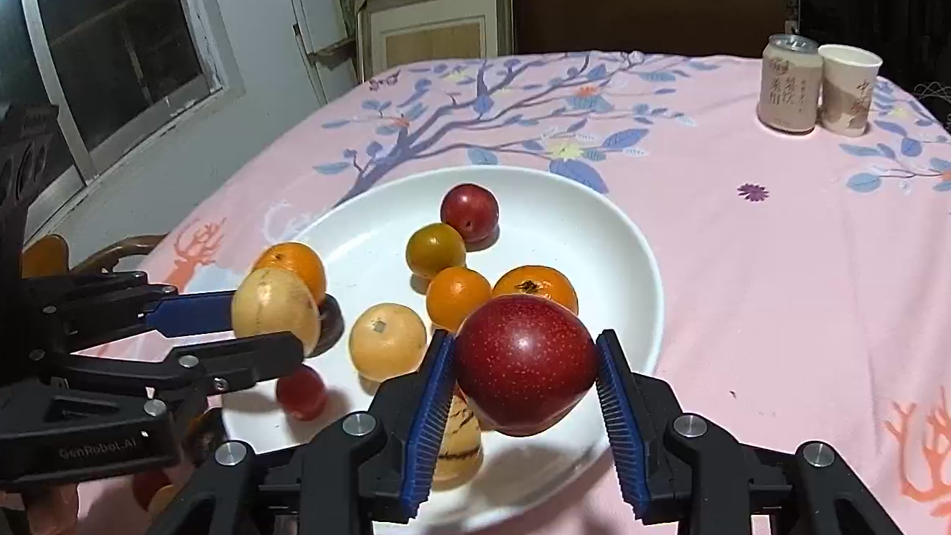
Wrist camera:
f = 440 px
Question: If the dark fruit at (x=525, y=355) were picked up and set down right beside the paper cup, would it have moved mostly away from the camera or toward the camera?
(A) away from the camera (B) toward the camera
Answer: A

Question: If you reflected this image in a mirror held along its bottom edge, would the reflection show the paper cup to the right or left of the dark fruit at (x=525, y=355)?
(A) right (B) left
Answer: A

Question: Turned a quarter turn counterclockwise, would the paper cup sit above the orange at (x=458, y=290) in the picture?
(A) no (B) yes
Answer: B

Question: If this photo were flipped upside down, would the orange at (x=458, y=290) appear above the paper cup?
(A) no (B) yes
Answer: B

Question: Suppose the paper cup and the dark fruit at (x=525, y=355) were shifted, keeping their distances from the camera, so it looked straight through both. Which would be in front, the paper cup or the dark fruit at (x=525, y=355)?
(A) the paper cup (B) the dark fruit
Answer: B

